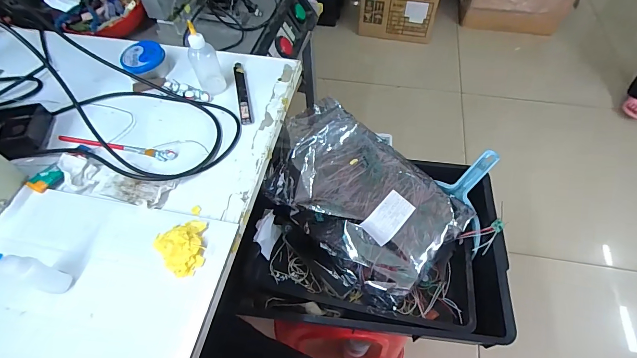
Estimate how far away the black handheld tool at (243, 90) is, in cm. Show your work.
Edges: (237, 62), (248, 125)
Real size parallel to the image plane: about 9.7 cm
Apparent size = sqrt((248 - 237)^2 + (125 - 62)^2) = 64 px
Focal length: about 340 px
Depth = focal length * real size / apparent size = 340 * 9.7 / 64 = 51.5 cm
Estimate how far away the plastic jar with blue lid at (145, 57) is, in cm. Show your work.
Edges: (119, 63), (170, 63)
Real size parallel to the image plane: about 8.2 cm
Apparent size = 170 - 119 = 51 px
Depth = focal length * real size / apparent size = 340 * 8.2 / 51 = 54.7 cm
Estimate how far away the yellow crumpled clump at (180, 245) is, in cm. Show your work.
Edges: (187, 221), (186, 277)
Real size parallel to the image plane: about 6.0 cm
Apparent size = sqrt((187 - 186)^2 + (277 - 221)^2) = 56 px
Depth = focal length * real size / apparent size = 340 * 6.0 / 56 = 36.4 cm
